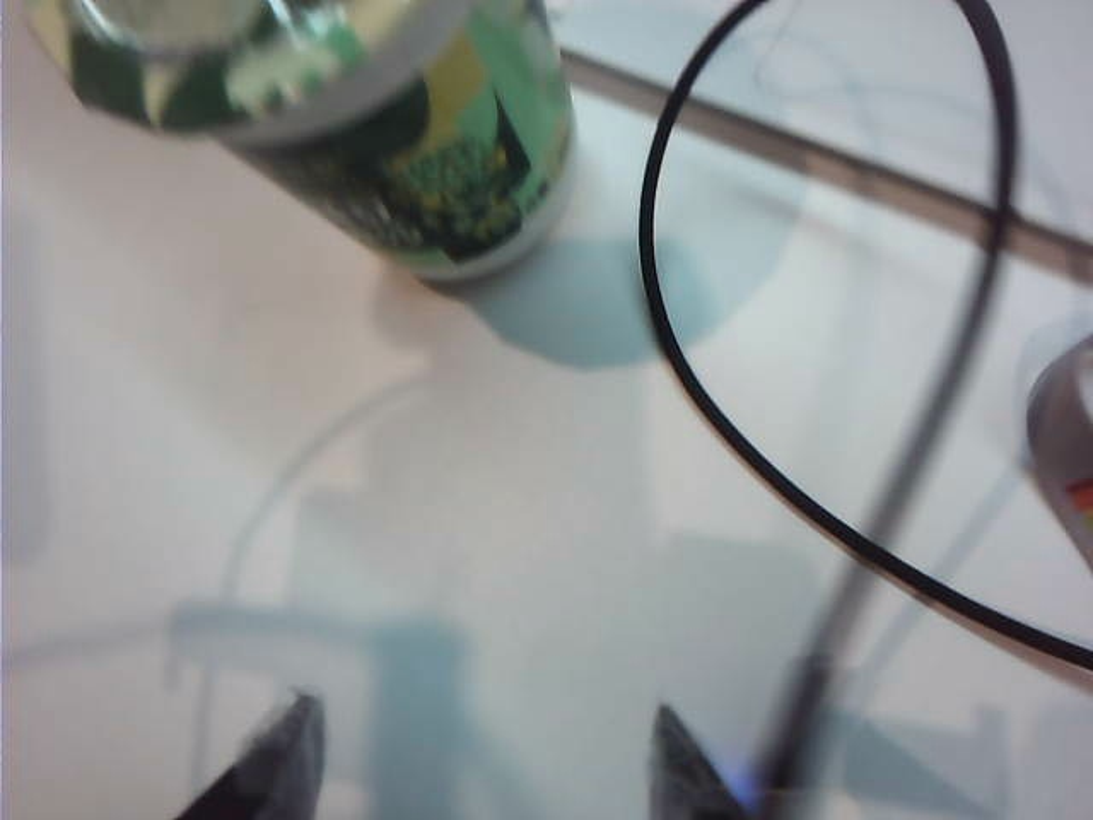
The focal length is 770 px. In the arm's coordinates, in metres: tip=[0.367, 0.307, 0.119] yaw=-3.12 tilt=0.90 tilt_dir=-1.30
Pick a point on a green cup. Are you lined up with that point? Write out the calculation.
Green cup: at (427, 154)
Going straight down, the gripper lands at: (628, 689)
Error right in the image ≈ -0.021 m
Error up in the image ≈ 0.092 m
Image right, in the arm's axes = (cos(yaw), sin(yaw)) = (cos(-3.12), sin(-3.12)) = (-1.000, -0.022)
Image up, in the arm's axes = (-sin(yaw), cos(yaw)) = (0.022, -1.000)
Move = error right × image right + error up × image up = -0.021 × (-1.000, -0.022) + 0.092 × (0.022, -1.000) = (0.023, -0.092) m
New position = tip + move = (0.367, 0.307) + (0.023, -0.092) = (0.390, 0.215) m
Distance to move = √(0.023² + (-0.092)²) = 0.095 m
Lined up (within 0.02 m)? 0.095 ≥ 0.02, so no
